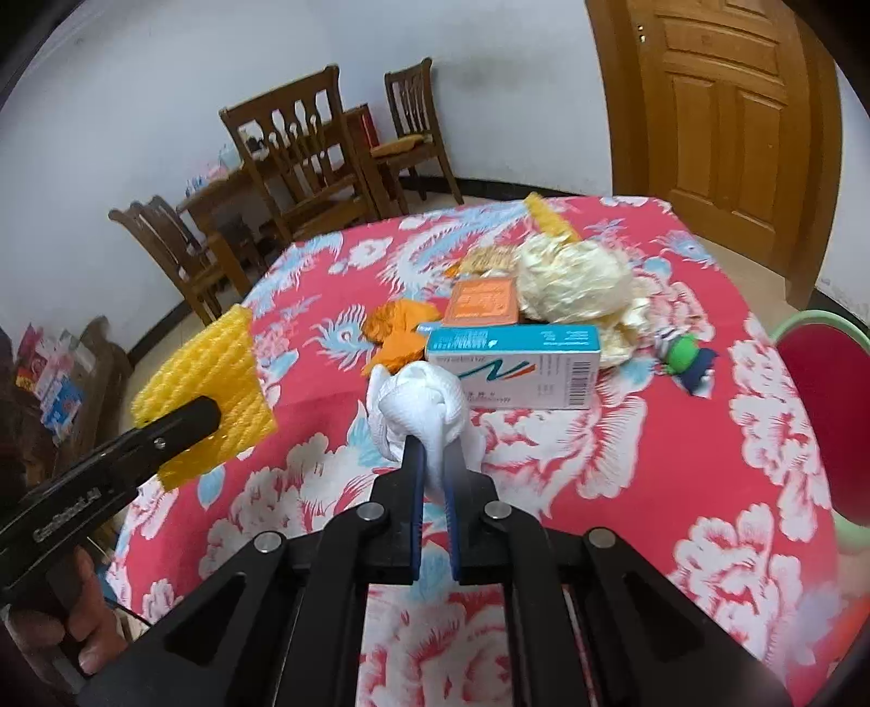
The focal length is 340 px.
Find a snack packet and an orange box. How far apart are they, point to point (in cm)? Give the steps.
Snack packet: pixel (487, 255), depth ~ 28.4 cm
Orange box: pixel (483, 302), depth ~ 19.7 cm
Gap across the image ~ 6.1 cm
Depth gap = 28.4 - 19.7 = 8.7 cm
Distance = sqrt(gap across the image**2 + depth gap**2) = sqrt(6.1**2 + 8.7**2) = 10.6 cm
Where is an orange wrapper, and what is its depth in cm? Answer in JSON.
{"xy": [399, 326], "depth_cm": 24.6}
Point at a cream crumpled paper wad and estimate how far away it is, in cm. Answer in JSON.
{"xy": [570, 283], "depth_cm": 15.7}
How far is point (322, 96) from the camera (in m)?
0.874
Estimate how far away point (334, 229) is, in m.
1.116
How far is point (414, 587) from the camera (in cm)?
13.7
